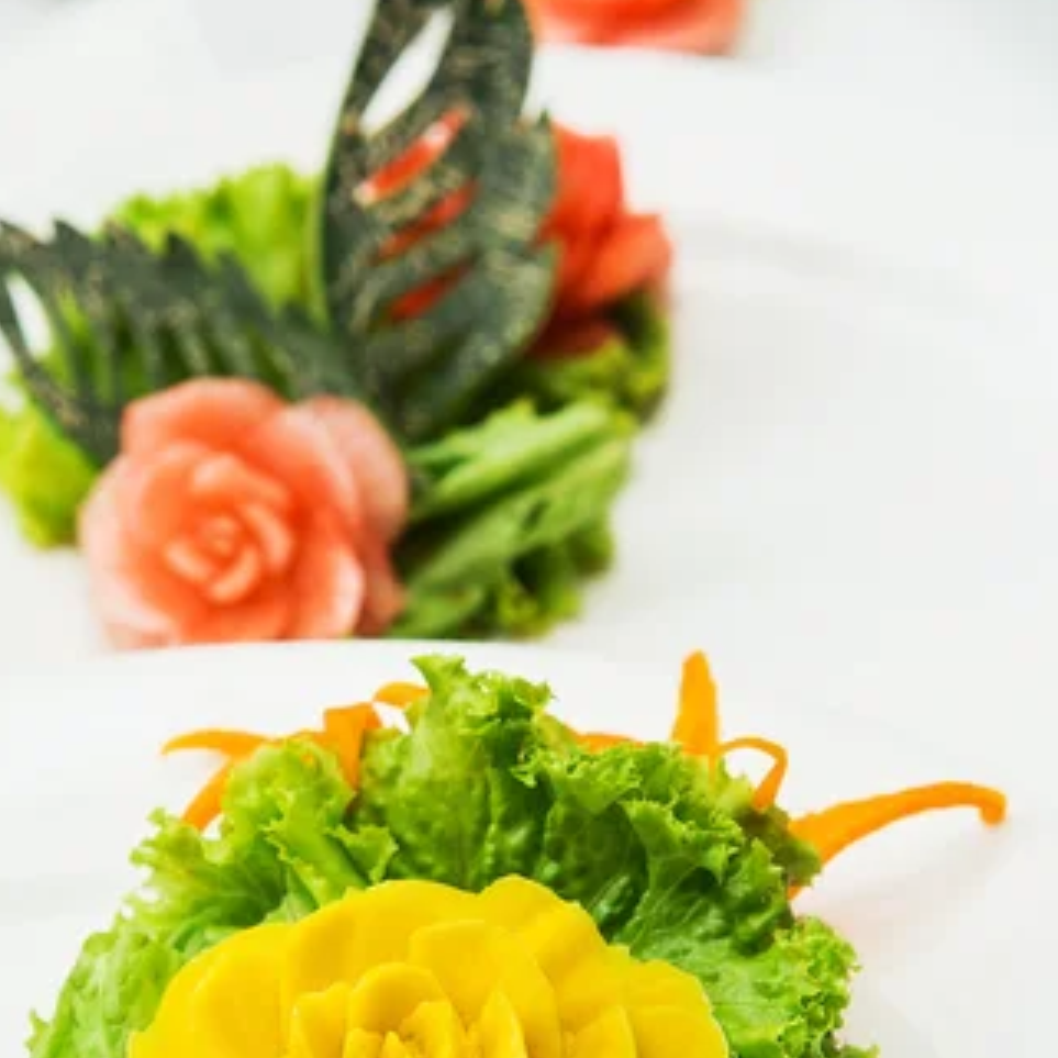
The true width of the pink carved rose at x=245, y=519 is 6 cm.
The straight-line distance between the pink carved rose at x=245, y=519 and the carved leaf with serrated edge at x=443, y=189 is 8 cm.
